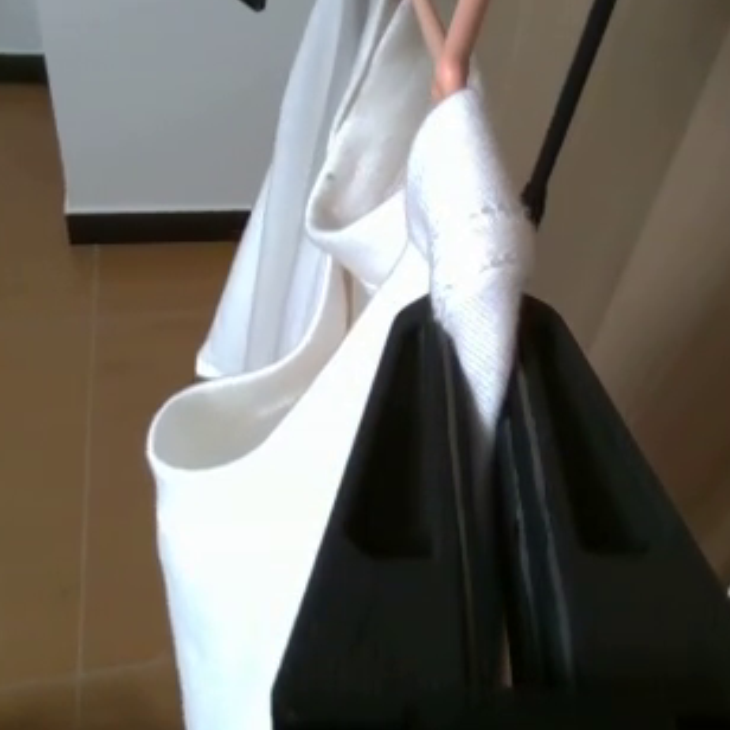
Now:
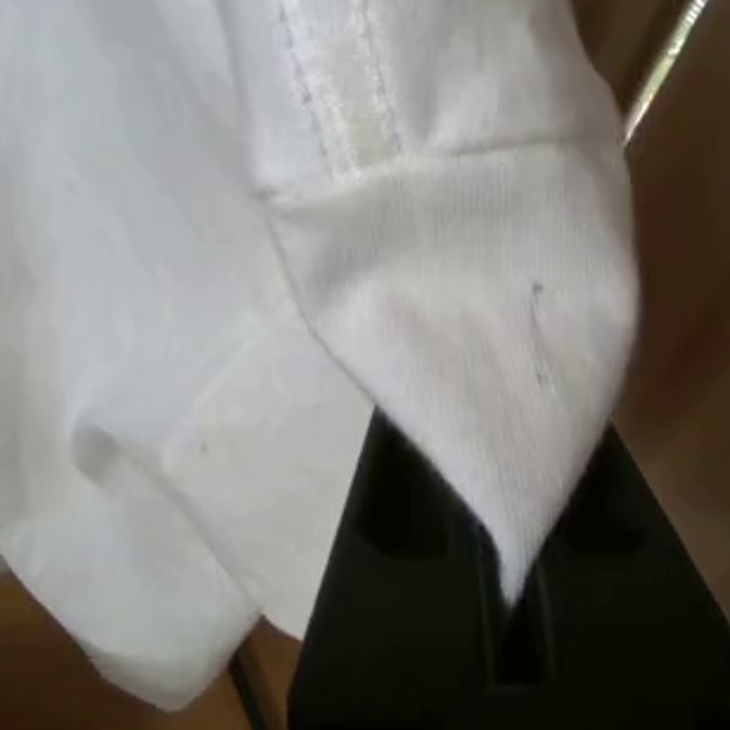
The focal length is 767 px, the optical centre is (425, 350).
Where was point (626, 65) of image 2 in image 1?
out of view
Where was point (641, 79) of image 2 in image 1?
out of view
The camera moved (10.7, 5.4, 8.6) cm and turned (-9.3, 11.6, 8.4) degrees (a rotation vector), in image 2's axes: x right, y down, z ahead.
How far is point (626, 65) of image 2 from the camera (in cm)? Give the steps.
In image 1: out of view, so can't triangulate
Depth by eye ~ 64.9 cm
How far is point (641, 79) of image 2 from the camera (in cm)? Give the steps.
In image 1: out of view, so can't triangulate
Depth by eye ~ 63.7 cm
